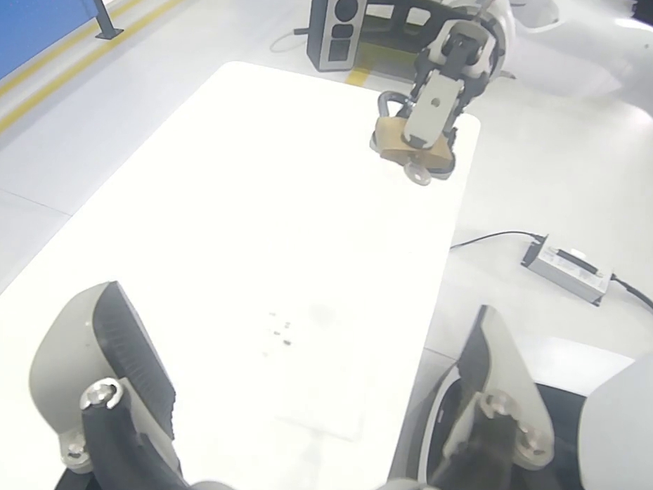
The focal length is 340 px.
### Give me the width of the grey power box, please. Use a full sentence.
The true width of the grey power box is 13.7 centimeters.

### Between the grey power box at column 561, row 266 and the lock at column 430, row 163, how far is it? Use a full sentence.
The vector from the lock at column 430, row 163 to the grey power box at column 561, row 266 has a length of 120.2 centimeters.

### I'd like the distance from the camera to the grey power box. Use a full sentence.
In camera coordinates, the grey power box has a depth of 112.6 centimeters.

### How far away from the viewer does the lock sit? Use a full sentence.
Measured from the camera, the lock is 20.5 centimeters away.

